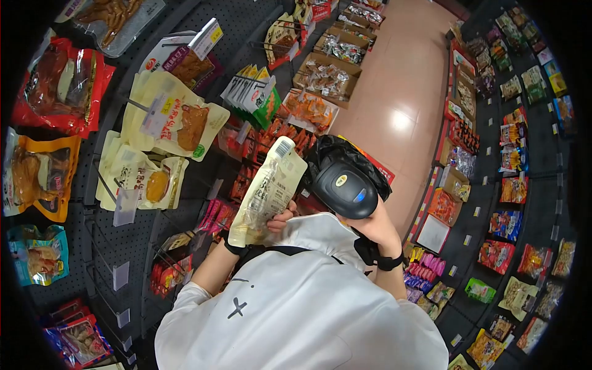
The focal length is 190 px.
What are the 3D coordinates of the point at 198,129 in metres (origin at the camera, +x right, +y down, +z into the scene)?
(-0.206, -0.121, 0.363)

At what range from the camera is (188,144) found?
13.94 inches

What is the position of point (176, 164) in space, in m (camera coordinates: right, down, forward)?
(-0.283, -0.049, 0.393)

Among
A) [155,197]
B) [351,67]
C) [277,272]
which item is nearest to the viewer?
[277,272]

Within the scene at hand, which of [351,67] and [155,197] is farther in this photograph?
[351,67]

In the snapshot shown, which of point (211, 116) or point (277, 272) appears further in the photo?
point (211, 116)

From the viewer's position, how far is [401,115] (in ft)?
4.438

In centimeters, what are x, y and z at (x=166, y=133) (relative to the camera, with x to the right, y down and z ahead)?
(-24.2, -9.9, 29.2)

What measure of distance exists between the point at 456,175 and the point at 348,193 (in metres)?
1.498

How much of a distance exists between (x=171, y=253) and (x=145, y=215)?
0.274 metres

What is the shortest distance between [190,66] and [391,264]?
620mm

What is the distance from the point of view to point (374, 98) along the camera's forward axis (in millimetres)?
1380

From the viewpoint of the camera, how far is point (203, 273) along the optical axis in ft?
1.150

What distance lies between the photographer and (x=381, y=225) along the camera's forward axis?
0.267 m

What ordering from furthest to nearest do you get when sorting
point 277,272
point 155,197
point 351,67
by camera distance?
point 351,67 > point 155,197 > point 277,272

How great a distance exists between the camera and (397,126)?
1339 mm

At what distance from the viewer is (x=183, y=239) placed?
65.4 centimetres

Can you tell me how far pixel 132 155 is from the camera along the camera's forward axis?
25.4 centimetres

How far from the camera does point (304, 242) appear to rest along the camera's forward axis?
0.406 meters

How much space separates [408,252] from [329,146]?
96.4 cm

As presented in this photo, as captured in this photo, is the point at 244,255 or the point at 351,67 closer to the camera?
the point at 244,255

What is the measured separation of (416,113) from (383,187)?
1.207m

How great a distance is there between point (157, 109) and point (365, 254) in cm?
43.2
